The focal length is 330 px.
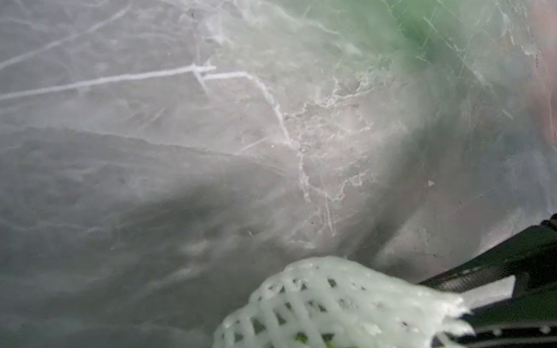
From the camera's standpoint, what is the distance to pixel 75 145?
0.117 metres

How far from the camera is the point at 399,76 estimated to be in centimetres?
19.5

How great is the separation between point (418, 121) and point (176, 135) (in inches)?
5.68

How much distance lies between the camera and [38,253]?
0.109 m

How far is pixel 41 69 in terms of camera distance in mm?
116

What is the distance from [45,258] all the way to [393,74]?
0.593ft

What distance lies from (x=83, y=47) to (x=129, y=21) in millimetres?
18

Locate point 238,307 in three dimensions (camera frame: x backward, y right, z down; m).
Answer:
(-0.133, -0.016, 0.052)

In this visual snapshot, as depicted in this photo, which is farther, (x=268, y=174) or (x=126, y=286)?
(x=268, y=174)

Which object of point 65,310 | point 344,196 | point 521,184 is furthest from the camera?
point 521,184

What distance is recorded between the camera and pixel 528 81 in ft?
0.928

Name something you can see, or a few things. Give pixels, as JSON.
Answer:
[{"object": "white foam net", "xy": [327, 313]}]

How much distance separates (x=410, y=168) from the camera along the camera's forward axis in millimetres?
190

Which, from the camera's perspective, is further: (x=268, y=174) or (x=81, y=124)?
(x=268, y=174)

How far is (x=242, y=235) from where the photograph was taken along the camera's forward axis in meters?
0.138

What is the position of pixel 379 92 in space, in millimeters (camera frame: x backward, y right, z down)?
(-185, 59, -43)

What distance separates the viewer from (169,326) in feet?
0.400

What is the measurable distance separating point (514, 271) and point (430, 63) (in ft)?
0.450
